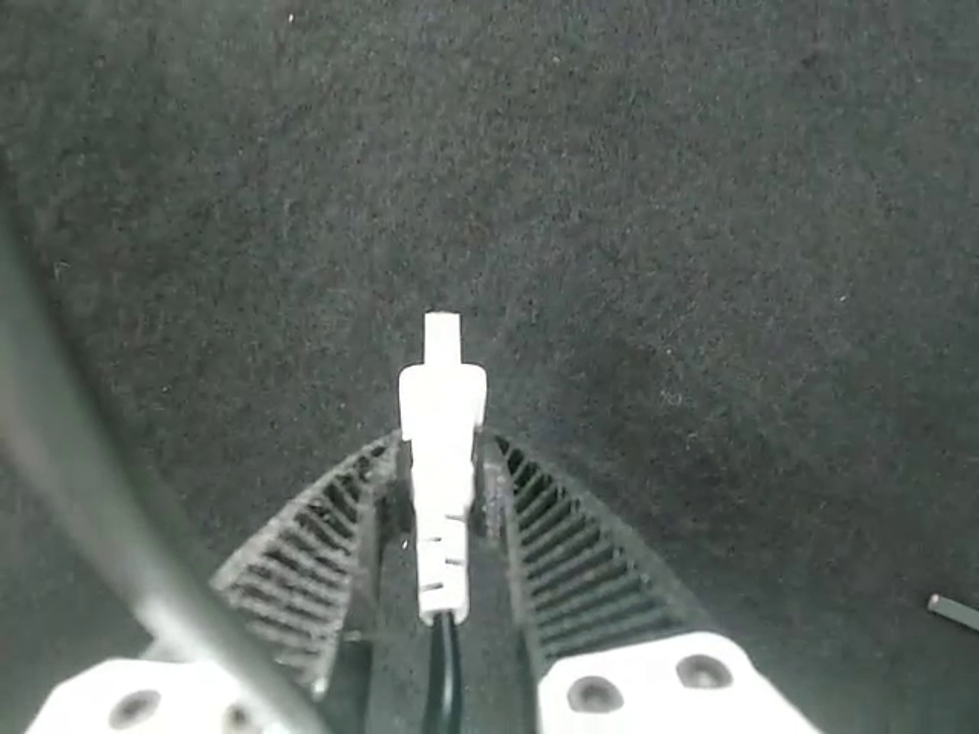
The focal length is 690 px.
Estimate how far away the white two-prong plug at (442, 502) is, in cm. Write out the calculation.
Physical span ≈ 5.5 cm
Opposite edges: (442, 312), (442, 612)
Span in pixels = 612 − 312 = 300 px
Depth = focal length × physical span / span in pixels = 690 × 5.5 / 300 = 12.7 cm
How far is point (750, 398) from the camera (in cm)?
18.5
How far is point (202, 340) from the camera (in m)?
0.187
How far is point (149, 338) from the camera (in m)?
0.187
